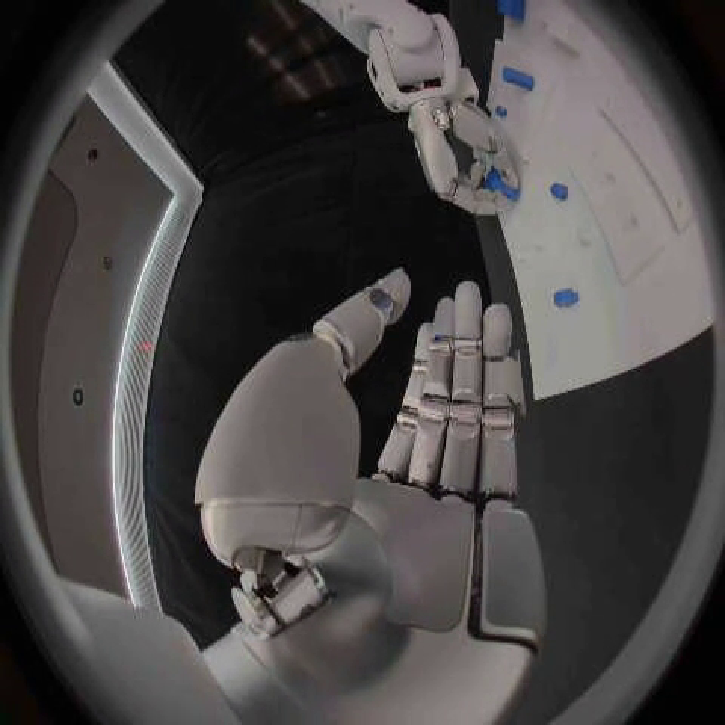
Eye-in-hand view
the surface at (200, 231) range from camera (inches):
39.8
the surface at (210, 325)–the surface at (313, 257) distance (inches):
20.6
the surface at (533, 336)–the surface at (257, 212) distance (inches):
49.8
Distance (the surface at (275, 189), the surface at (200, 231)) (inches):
23.7
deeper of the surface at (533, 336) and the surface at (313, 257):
surface at (313, 257)
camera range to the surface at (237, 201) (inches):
39.9
